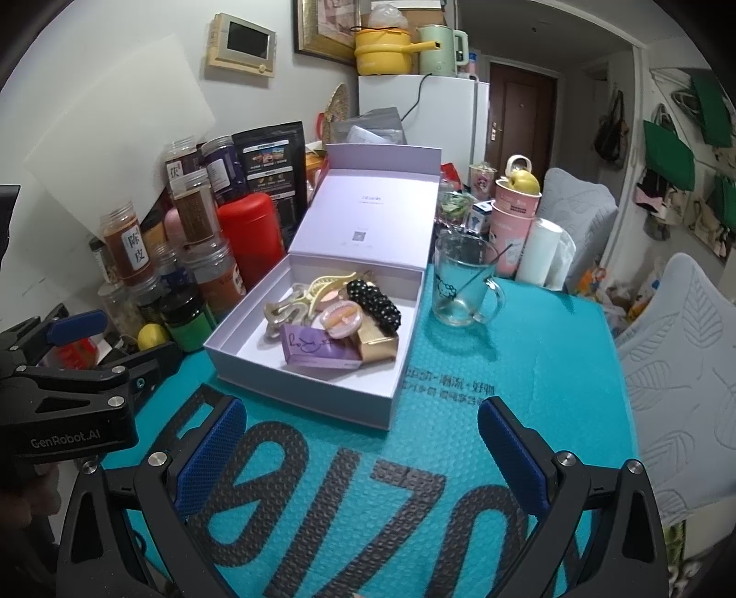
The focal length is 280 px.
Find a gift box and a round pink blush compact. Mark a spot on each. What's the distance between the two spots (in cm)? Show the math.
Gift box: at (369, 216), depth ≈ 44.7 cm
Round pink blush compact: at (341, 318), depth ≈ 33.3 cm
Gap across the image ≈ 16.9 cm
Depth gap = 44.7 − 33.3 = 11.4 cm
Straight-line distance = √(gap across the image² + depth gap²) = √(16.9² + 11.4²) = 20.4 cm
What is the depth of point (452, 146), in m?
0.900
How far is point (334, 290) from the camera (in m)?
0.414
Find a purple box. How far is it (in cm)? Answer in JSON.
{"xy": [310, 347], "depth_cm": 29.9}
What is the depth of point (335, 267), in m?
0.433
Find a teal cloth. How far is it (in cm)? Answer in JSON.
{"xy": [545, 356], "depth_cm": 33.1}
